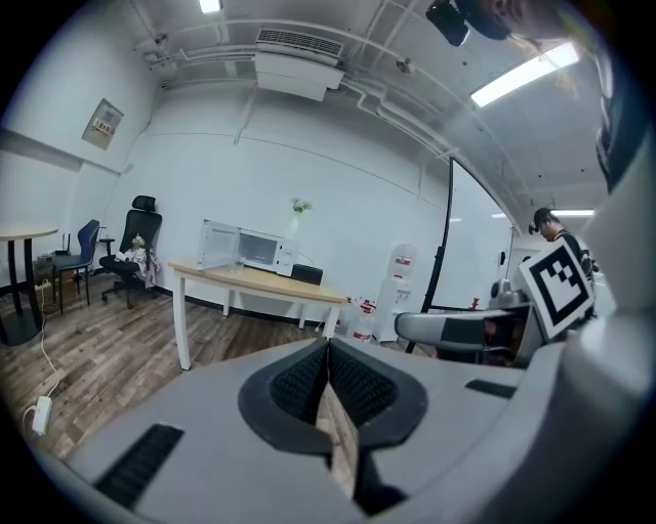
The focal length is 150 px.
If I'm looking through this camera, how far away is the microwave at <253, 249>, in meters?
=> 1.242 m
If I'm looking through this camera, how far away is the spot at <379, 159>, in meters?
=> 1.940 m
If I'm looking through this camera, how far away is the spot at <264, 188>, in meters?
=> 1.625 m
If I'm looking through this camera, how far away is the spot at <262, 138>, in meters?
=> 1.546 m
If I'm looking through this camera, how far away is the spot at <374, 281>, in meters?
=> 2.078 m
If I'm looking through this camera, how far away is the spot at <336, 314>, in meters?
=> 0.886 m
